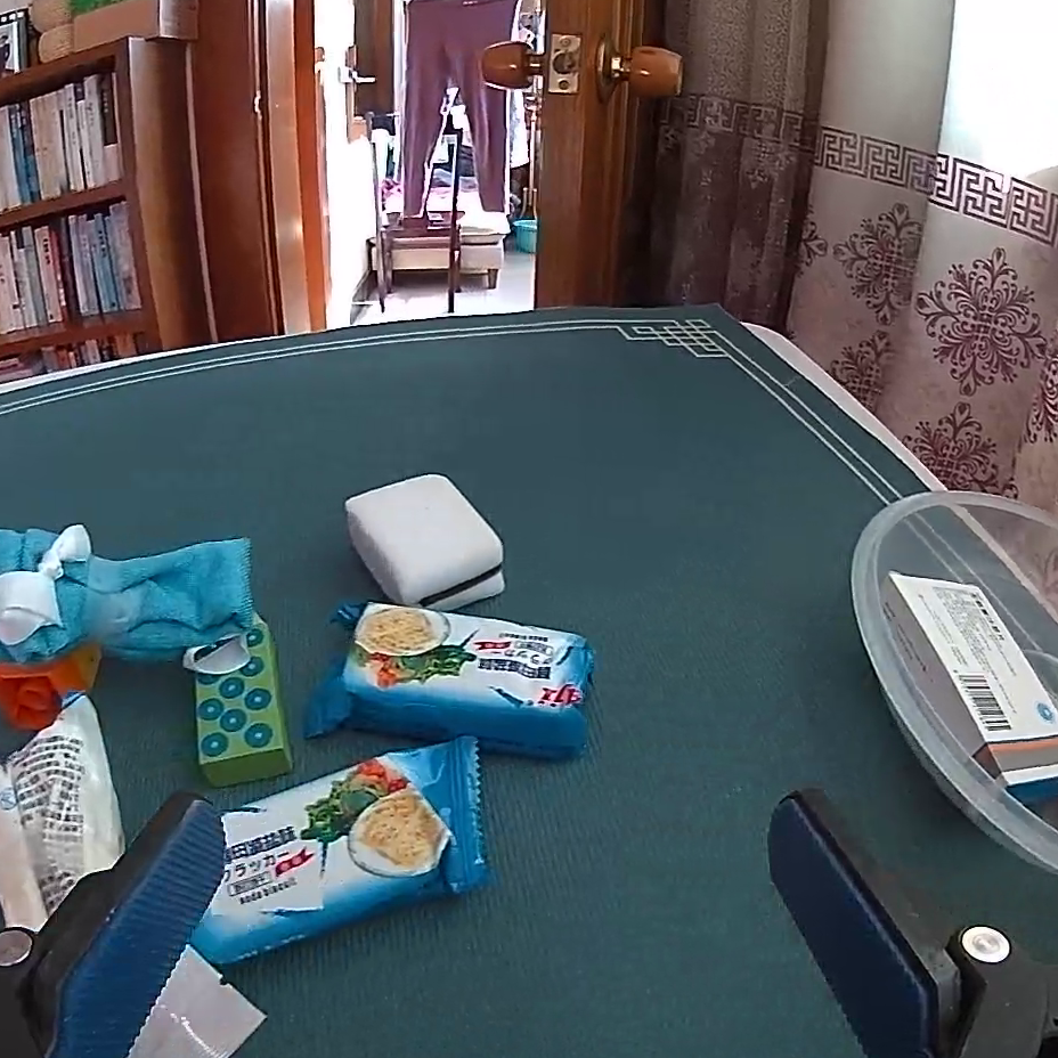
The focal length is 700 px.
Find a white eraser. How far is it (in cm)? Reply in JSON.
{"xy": [423, 539], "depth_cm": 27.1}
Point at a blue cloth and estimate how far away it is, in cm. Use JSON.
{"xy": [156, 605], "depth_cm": 21.9}
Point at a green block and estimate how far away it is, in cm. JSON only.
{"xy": [239, 709], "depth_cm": 22.4}
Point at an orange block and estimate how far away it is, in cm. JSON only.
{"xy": [30, 693], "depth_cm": 21.7}
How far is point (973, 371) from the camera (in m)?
0.523
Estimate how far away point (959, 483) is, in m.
0.599
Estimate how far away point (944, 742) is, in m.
0.192
